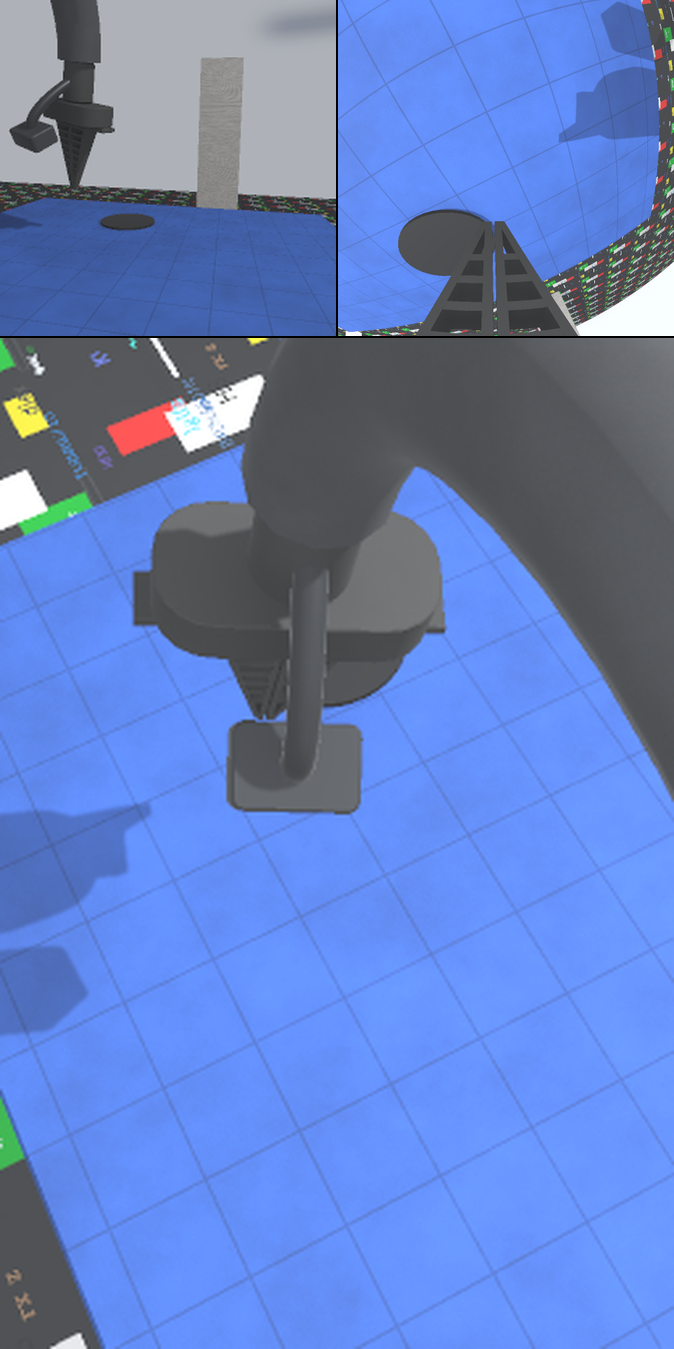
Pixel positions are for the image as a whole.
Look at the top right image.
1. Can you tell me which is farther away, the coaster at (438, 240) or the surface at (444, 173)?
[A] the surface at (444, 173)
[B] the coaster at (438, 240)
B
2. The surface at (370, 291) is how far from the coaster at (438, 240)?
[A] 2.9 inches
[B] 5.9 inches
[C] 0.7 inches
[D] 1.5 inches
B
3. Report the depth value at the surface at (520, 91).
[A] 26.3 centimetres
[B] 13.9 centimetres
B
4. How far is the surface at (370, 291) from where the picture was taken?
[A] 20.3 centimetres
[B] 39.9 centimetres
A
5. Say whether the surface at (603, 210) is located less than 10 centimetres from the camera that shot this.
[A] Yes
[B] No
B
